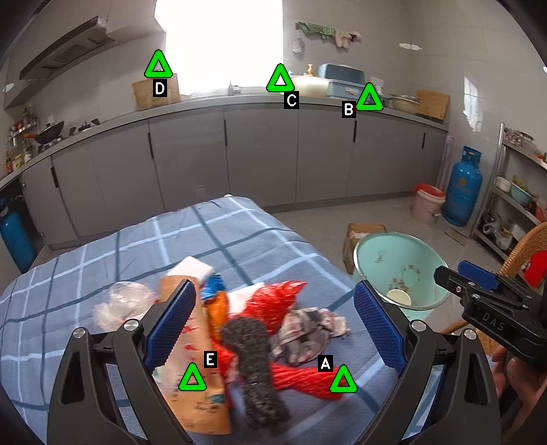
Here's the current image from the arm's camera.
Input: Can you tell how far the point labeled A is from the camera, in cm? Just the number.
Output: 16
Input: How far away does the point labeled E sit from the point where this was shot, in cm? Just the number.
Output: 14
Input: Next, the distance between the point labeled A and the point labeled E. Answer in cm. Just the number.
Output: 14
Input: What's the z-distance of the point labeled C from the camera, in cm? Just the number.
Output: 141
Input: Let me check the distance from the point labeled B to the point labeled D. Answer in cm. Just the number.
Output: 167
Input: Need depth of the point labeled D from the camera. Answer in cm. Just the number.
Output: 107
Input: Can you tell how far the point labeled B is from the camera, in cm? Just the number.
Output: 132
